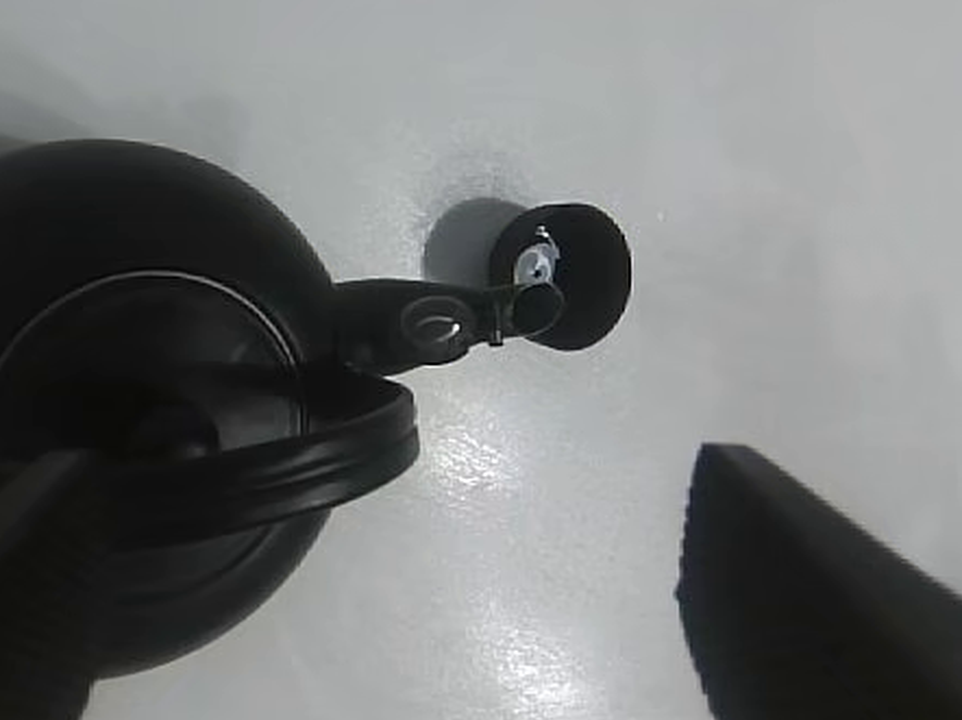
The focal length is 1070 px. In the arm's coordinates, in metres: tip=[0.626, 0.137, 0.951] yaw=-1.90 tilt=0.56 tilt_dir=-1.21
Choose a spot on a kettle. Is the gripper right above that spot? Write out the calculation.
Kettle: pixel (48, 399)
Going straight down, the gripper lands at: (138, 385)
Gap right in the image ~ -0.017 m
Gap up in the image ~ -0.002 m
Image right, in the arm's axes = (cos(yaw), sin(yaw)) = (cos(-1.90), sin(-1.90)) = (-0.323, -0.946)
Image up, in the arm's axes = (-sin(yaw), cos(yaw)) = (0.946, -0.323)
Move = gap right * image right + gap up * image up = -0.017 * (-0.323, -0.946) + (-0.002) * (0.946, -0.323) = (0.004, 0.017) m
New position = tip + move = (0.626, 0.137) + (0.004, 0.017) = (0.630, 0.154) m
Distance to move = sqrt(0.004**2 + 0.017**2) = 0.017 m
Lined up (within 0.02 m)? 0.017 < 0.02, so yes
